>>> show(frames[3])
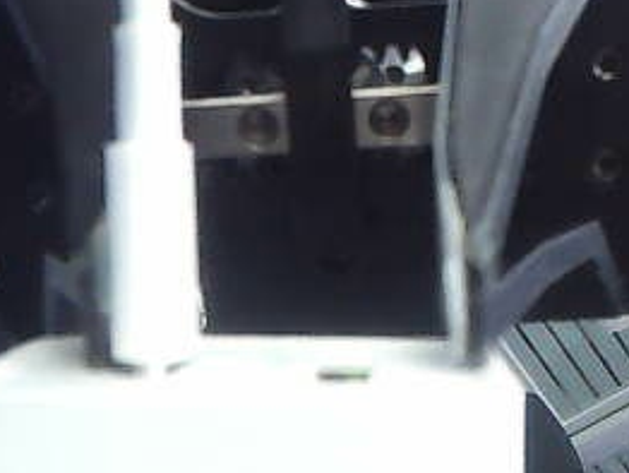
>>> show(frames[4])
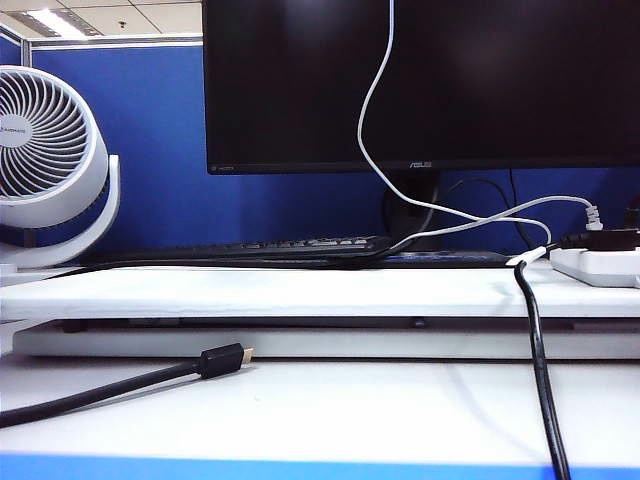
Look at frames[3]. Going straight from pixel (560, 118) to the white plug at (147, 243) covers 0.087 meters.
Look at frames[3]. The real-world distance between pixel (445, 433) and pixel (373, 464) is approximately 0.005 meters.
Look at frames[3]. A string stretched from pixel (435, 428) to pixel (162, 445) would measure 0.018 meters.
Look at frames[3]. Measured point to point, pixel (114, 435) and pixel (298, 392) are 0.012 meters apart.
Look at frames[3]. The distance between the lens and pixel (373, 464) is 0.071 meters.
